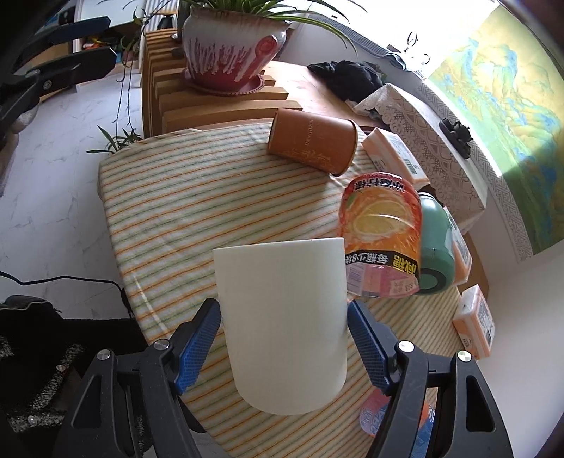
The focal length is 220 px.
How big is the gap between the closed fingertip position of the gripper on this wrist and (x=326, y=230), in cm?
11.7

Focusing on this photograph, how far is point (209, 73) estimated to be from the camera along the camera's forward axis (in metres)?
0.233

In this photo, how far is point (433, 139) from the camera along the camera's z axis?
2.266ft

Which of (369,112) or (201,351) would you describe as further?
(369,112)

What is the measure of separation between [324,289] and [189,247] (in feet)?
0.394

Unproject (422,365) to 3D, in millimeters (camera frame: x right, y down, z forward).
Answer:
(49, 43, 56)

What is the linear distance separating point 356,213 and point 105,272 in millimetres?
993

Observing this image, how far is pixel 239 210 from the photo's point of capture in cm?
19.5

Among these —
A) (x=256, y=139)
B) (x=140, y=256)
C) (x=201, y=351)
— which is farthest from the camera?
(x=256, y=139)

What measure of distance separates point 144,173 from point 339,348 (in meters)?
0.216

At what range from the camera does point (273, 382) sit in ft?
0.293

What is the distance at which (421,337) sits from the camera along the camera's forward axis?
225 millimetres

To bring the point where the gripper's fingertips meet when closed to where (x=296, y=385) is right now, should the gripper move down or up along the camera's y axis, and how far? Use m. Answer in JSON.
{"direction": "down", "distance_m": 0.032}

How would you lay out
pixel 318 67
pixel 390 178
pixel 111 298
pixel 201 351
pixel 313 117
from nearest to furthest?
pixel 201 351 → pixel 390 178 → pixel 313 117 → pixel 111 298 → pixel 318 67

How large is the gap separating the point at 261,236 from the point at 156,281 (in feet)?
0.323

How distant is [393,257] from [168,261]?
0.169 metres

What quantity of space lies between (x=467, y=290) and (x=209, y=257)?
42.4 cm

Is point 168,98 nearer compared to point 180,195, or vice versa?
point 180,195

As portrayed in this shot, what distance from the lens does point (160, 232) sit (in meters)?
0.160

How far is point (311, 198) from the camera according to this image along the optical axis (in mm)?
233

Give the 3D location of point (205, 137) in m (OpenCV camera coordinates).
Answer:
(-0.087, -0.119, 0.211)

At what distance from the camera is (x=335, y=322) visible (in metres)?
0.098

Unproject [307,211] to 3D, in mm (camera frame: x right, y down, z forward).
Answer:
(25, -34, 224)

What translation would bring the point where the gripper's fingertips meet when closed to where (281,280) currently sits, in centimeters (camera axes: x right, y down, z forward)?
(-0.2, -2.1, -4.1)

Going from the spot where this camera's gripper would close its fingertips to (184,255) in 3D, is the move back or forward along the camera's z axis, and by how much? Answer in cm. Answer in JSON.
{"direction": "forward", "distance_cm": 3.2}

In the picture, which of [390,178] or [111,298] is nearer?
[390,178]

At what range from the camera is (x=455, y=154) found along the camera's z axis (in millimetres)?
675
